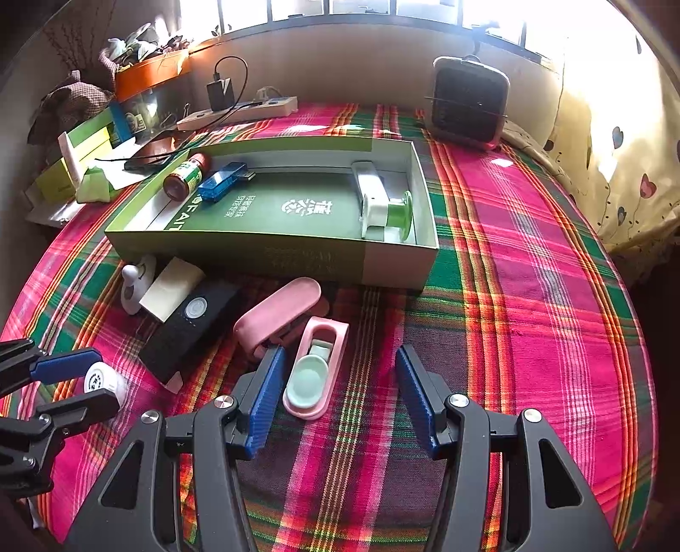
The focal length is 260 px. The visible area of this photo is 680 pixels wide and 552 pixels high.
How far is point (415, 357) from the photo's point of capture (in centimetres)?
10.3

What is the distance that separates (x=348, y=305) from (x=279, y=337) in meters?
0.043

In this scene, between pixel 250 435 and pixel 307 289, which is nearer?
pixel 250 435

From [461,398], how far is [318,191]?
19.1 cm

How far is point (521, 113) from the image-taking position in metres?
0.364

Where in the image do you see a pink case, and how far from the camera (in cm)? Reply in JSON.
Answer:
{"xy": [317, 365], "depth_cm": 10.2}

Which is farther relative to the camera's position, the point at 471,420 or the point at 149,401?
the point at 149,401

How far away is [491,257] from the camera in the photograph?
0.167 m

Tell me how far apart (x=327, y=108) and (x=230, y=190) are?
1.058 ft

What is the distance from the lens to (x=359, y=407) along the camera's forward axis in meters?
0.110

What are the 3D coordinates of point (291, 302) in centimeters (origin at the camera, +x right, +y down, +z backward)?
(-2.2, 0.8, -11.9)

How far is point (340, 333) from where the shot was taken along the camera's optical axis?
0.114 m

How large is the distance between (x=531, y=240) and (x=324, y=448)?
223mm

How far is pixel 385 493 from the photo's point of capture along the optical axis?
8.4 cm

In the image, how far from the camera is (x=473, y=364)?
0.120m

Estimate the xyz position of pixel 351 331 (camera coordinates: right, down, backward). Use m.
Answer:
(0.007, 0.024, -0.135)

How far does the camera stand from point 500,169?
0.269m

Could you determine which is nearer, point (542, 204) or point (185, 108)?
point (542, 204)
